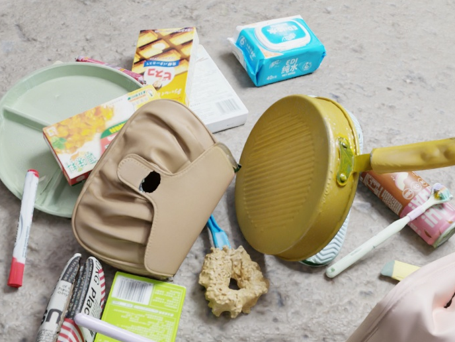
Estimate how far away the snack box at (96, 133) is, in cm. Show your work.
Opposite edges: (47, 143), (159, 96)
Physical span parallel to the image plane ~ 15.5 cm
Span in the image = sqrt((159 - 47)**2 + (143 - 96)**2) = 121 px
Focal length ~ 610 px
Depth = focal length * physical span / span in the image = 610 * 15.5 / 121 = 78.1 cm
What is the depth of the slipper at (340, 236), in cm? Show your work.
Opposite edges: (358, 121), (312, 266)
Physical span parallel to the image plane ~ 20.3 cm
Span in the image = sqrt((358 - 312)**2 + (266 - 121)**2) = 152 px
Depth = focal length * physical span / span in the image = 610 * 20.3 / 152 = 81.5 cm
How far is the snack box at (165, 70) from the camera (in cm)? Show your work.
Opposite edges: (186, 27), (186, 105)
Physical span parallel to the image plane ~ 11.2 cm
Span in the image = 105 - 27 = 78 px
Depth = focal length * physical span / span in the image = 610 * 11.2 / 78 = 87.6 cm
